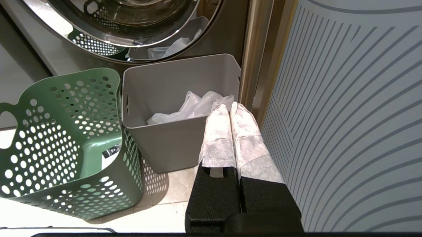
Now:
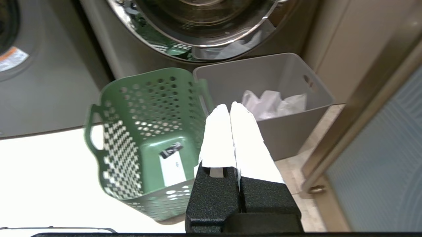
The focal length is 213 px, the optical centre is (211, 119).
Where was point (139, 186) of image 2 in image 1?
hidden
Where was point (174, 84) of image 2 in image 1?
[108, 84]
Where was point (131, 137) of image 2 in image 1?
[69, 136]
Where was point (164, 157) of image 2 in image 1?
[105, 156]
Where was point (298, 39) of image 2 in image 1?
[233, 40]
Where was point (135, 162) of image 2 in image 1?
[70, 161]
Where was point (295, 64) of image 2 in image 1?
[232, 65]
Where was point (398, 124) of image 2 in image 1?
[279, 128]
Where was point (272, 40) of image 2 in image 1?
[205, 40]
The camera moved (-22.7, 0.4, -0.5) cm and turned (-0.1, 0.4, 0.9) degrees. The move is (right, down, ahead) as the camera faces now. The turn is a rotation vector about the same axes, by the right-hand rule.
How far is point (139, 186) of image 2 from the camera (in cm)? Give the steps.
Same point in image 1: hidden, so can't triangulate
Depth by eye ~ 68.9 cm
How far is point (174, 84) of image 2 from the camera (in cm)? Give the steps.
Same point in image 1: (108, 84)
Lens distortion: small
Without the rotation = (108, 84) rotated by (0.1, -0.4, -0.9) degrees = (106, 85)
Parallax in x = 106 - 174 = -68 px
Pixels from centre = 106 - 211 = -105 px
Depth = (focal length * move right - pixels from centre * move ahead) / parallax = (213 * (-22.7) - (-105) * (-0.5)) / (-68) = (-4835.1 - 52.5) / (-68) = -4887.6 / (-68) = 71.9 cm
